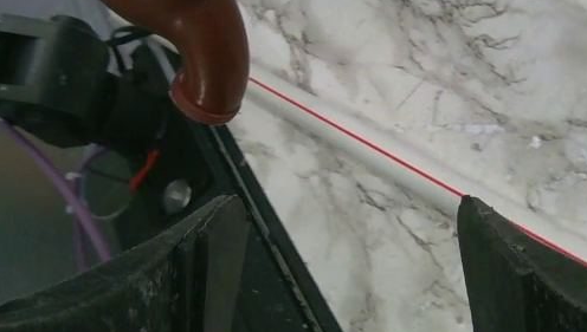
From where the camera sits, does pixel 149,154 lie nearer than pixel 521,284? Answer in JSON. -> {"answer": false}
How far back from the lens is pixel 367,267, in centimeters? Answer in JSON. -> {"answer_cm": 34.6}
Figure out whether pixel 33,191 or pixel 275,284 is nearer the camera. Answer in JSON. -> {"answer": "pixel 275,284"}
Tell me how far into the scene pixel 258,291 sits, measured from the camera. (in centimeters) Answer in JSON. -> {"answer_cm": 39.2}
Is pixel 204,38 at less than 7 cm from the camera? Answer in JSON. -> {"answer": false}
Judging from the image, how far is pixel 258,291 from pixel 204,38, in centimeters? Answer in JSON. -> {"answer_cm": 29.0}
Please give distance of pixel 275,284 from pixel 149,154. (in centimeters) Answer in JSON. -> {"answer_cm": 18.8}
